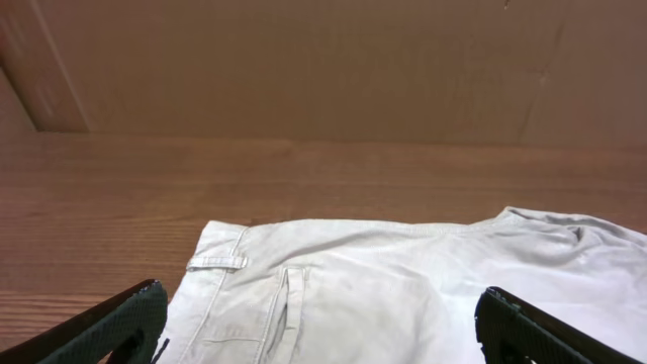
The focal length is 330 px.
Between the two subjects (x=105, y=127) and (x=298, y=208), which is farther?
(x=105, y=127)

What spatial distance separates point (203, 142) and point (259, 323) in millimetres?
419

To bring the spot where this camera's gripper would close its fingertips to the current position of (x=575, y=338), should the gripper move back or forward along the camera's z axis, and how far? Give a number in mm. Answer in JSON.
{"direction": "back", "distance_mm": 31}

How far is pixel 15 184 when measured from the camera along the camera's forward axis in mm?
453

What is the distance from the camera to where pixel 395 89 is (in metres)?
0.559

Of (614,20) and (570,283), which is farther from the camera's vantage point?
(614,20)

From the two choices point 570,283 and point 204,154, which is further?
point 204,154

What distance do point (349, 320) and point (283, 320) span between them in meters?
0.051

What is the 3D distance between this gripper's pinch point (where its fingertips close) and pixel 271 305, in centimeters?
18.3

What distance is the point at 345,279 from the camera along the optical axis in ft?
0.918

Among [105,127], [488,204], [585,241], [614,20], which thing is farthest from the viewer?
[105,127]

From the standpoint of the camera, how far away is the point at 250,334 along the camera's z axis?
248mm

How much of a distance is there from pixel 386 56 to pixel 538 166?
1.024ft

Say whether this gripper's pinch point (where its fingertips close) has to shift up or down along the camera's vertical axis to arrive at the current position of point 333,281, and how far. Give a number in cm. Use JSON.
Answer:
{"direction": "down", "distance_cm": 4.9}

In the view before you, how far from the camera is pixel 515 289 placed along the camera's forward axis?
29.2 cm

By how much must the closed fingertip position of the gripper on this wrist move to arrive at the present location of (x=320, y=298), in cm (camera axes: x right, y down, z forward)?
(-0.2, 5.9, 16.7)

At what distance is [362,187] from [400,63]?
0.225 m

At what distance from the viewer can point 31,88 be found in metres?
0.567

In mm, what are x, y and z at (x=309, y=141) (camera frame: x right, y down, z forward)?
(-27, -77, 602)

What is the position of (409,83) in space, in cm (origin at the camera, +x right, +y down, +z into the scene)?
(14.4, -16.9, 55.4)

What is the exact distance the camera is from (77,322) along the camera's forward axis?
0.066 meters

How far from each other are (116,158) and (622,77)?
850mm

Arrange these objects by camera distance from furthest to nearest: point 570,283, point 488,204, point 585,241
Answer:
point 488,204
point 585,241
point 570,283

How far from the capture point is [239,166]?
1.687 feet

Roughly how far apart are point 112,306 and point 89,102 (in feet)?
2.129

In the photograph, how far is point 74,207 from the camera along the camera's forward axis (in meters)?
0.409

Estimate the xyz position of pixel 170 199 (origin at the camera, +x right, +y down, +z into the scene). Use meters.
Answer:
(-0.202, 0.022, 0.429)
